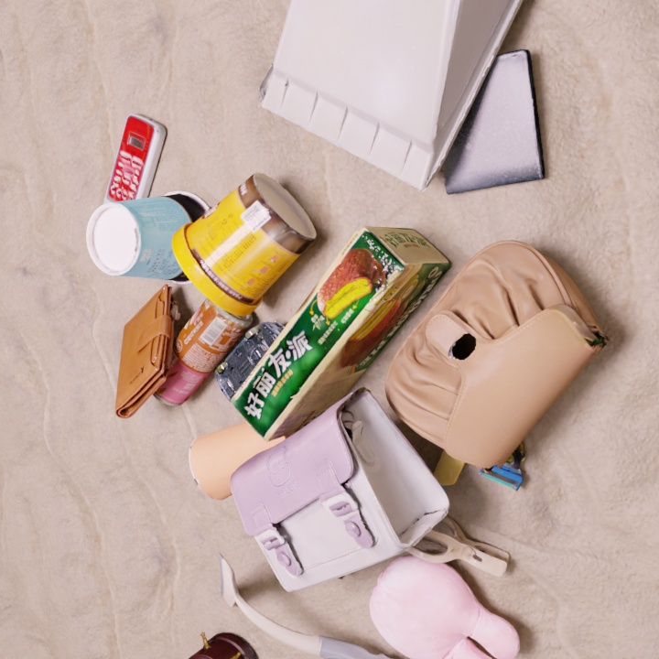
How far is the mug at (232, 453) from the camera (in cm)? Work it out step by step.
Opposite edges: (190, 473), (284, 438)
Real size ≈ 11.2 cm
Size in pixels = √((284 - 190)² + (473 - 438)²) = 100 px
Focal length ≈ 840 px
Distance from the camera = focal length · real size / size in pixels = 840 · 11.2 / 100 = 94.1 cm
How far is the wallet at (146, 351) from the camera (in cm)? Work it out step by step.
Opposite edges: (167, 284), (119, 417)
Real size ≈ 16.4 cm
Size in pixels = √((167 - 119)² + (417 - 284)²) = 141 px
Distance from the camera = focal length · real size / size in pixels = 840 · 16.4 / 141 = 97.7 cm
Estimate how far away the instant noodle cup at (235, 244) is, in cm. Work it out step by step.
Opposite edges: (197, 289), (291, 194)
Real size ≈ 14.2 cm
Size in pixels = √((291 - 197)² + (289 - 194)²) = 134 px
Distance from the camera = focal length · real size / size in pixels = 840 · 14.2 / 134 = 89.0 cm
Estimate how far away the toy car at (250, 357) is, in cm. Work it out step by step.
Opposite edges: (276, 321), (223, 393)
Real size ≈ 10.1 cm
Size in pixels = √((276 - 223)² + (393 - 321)²) = 89 px
Distance from the camera = focal length · real size / size in pixels = 840 · 10.1 / 89 = 95.3 cm
